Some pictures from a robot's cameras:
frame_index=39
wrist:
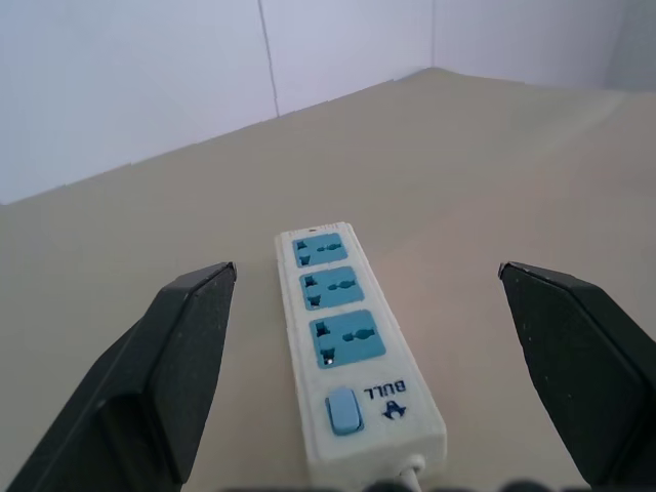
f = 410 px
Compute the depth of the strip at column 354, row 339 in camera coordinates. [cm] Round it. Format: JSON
{"estimate_cm": 20}

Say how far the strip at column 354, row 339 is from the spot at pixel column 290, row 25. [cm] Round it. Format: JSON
{"estimate_cm": 53}

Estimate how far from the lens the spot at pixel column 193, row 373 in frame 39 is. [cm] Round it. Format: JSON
{"estimate_cm": 7}

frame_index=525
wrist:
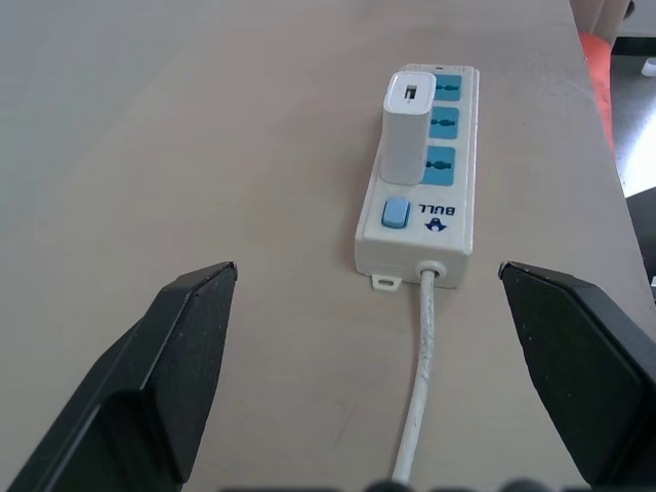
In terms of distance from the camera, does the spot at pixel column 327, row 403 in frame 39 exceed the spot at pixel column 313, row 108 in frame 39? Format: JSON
{"estimate": false}

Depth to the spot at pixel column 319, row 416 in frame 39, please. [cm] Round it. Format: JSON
{"estimate_cm": 17}

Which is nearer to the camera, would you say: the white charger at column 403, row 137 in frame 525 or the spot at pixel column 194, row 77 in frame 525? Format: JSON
{"estimate": "white charger at column 403, row 137 in frame 525"}

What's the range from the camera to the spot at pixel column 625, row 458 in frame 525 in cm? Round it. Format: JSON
{"estimate_cm": 6}

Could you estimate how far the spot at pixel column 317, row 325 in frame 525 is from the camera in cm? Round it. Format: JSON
{"estimate_cm": 21}

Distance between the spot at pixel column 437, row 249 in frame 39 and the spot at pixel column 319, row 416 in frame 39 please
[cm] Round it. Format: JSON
{"estimate_cm": 18}

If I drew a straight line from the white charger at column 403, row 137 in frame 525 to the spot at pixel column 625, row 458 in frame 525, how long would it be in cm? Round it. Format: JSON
{"estimate_cm": 16}

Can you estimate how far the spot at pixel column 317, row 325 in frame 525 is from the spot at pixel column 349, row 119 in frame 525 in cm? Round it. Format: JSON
{"estimate_cm": 17}

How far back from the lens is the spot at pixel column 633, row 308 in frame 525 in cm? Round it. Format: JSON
{"estimate_cm": 20}

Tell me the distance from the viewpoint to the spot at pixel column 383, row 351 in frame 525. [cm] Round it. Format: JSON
{"estimate_cm": 20}

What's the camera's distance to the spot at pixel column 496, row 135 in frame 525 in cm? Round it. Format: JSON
{"estimate_cm": 29}

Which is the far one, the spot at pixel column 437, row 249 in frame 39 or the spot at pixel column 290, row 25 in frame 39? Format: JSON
{"estimate": "spot at pixel column 290, row 25 in frame 39"}

